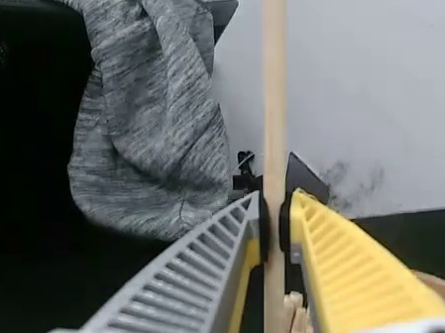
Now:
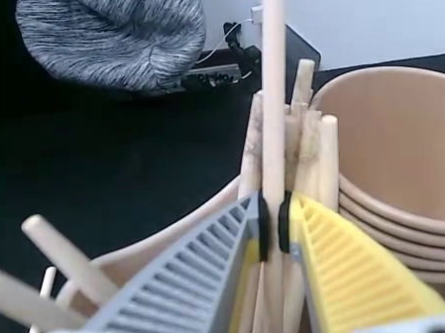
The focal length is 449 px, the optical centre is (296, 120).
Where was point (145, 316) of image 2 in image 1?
on the gripper
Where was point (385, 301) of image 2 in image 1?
on the gripper
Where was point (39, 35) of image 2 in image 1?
[85, 185]
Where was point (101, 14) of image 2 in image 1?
[143, 170]
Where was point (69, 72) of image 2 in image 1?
[107, 221]
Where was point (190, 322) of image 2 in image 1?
on the gripper
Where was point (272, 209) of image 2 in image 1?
moved
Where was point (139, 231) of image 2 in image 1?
out of view
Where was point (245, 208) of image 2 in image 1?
on the gripper
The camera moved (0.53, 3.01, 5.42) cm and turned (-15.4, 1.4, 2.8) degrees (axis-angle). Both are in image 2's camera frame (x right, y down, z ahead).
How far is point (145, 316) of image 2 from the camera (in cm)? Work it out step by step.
In image 1: it moves with the camera, so can't triangulate
Depth by eye ≈ 8.2 cm
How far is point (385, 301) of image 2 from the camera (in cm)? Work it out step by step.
In image 1: it moves with the camera, so can't triangulate
Depth by eye ≈ 8.6 cm
